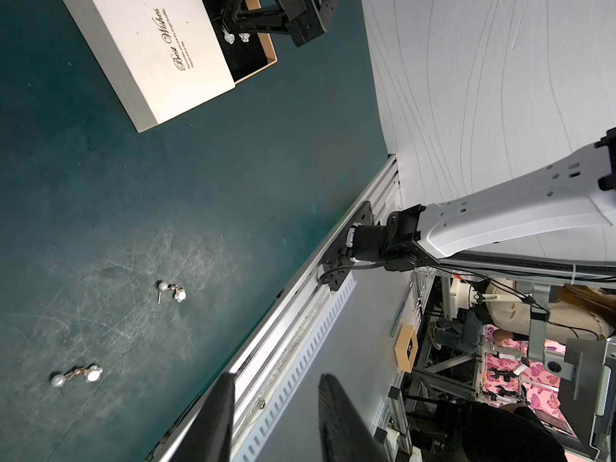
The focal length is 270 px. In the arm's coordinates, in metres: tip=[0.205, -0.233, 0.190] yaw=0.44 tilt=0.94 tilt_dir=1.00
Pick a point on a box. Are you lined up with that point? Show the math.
Box: at (154, 43)
Going straight down, the gripper lands at: (100, 301)
Error right in the picture ≈ 0.025 m
Error up in the picture ≈ 0.180 m
Picture right, in the arm's axes = (cos(yaw), sin(yaw)) = (cos(0.44), sin(0.44)) = (0.905, 0.426)
Picture up, in the arm's axes = (-sin(yaw), cos(yaw)) = (-0.426, 0.905)
Move = error right × picture right + error up × picture up = 0.025 × (0.905, 0.426) + 0.180 × (-0.426, 0.905) = (-0.054, 0.174) m
Target = tip + move = (0.205, -0.233) + (-0.054, 0.174) = (0.151, -0.059) m
Length of the move = √((-0.054)² + 0.174²) = 0.182 m
Lined up (within 0.02 m)? 0.182 ≥ 0.02, so no
